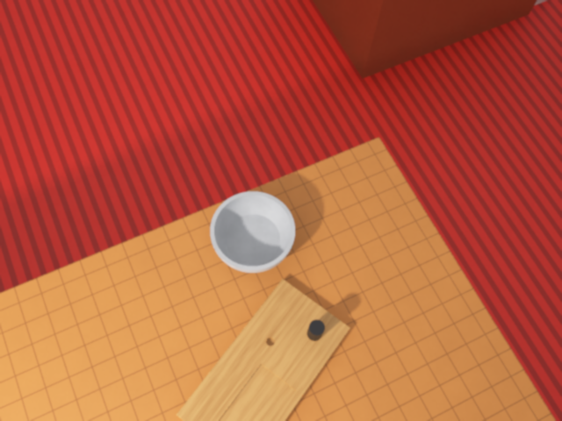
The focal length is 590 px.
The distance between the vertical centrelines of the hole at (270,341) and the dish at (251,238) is 133mm.
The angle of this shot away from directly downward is 24°.
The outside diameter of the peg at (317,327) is 18mm.
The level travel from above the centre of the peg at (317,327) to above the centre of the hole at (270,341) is 53mm.
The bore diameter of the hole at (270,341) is 10mm.
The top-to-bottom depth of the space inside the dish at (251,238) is 32mm.
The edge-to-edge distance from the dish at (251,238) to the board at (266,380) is 18mm.
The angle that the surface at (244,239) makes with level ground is 0°.
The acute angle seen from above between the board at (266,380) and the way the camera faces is 32°.
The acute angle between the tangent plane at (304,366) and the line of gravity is 90°.
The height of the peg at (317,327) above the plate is 32mm.
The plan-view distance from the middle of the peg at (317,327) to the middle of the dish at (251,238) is 142mm.
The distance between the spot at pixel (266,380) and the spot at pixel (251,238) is 177mm.
